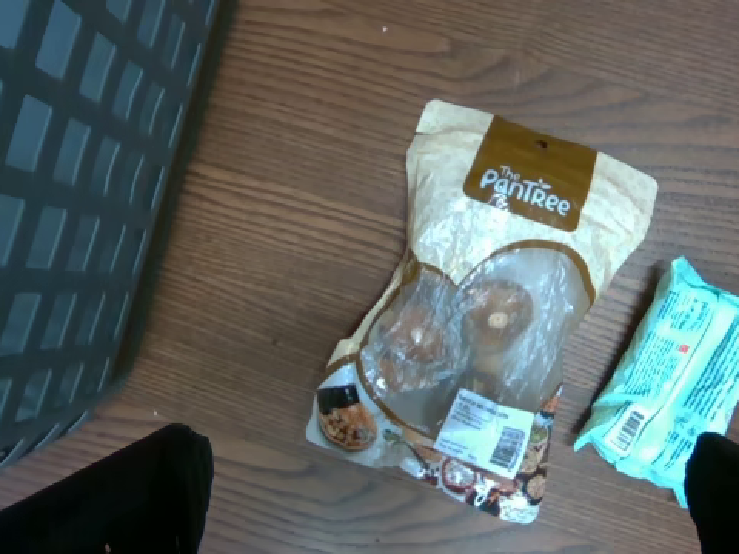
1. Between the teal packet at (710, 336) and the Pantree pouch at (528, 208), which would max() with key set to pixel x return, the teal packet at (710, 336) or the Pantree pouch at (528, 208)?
the teal packet
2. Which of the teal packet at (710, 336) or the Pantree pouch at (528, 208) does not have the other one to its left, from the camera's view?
the Pantree pouch
